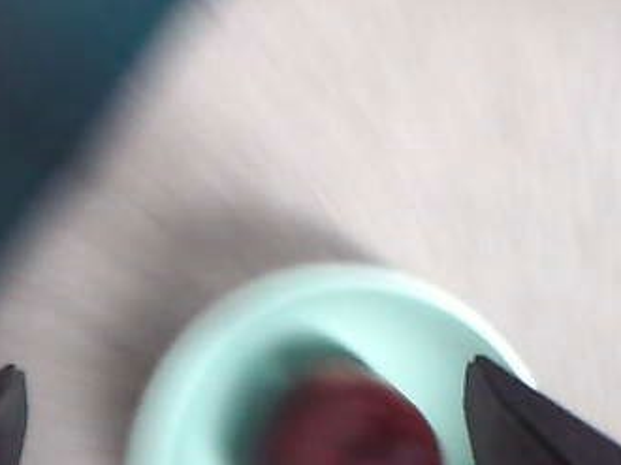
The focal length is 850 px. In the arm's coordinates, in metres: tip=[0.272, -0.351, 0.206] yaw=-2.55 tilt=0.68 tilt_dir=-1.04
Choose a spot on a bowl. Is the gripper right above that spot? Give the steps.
Bowl: pixel (200, 443)
Going straight down, the gripper lands at: (227, 431)
Offset right in the image ≈ -0.010 m
Offset up in the image ≈ -0.004 m
Image right, in the arm's axes = (cos(yaw), sin(yaw)) = (cos(-2.55), sin(-2.55)) = (-0.830, -0.558)
Image up, in the arm's axes = (-sin(yaw), cos(yaw)) = (0.558, -0.830)
Move = offset right × image right + offset up × image up = -0.010 × (-0.830, -0.558) + (-0.004) × (0.558, -0.830) = (0.006, 0.009) m
New position = tip + move = (0.272, -0.351) + (0.006, 0.009) = (0.278, -0.342) m
Length of the move = √(0.006² + 0.009²) = 0.011 m
Lined up (within 0.02 m)? 0.011 < 0.02, so yes
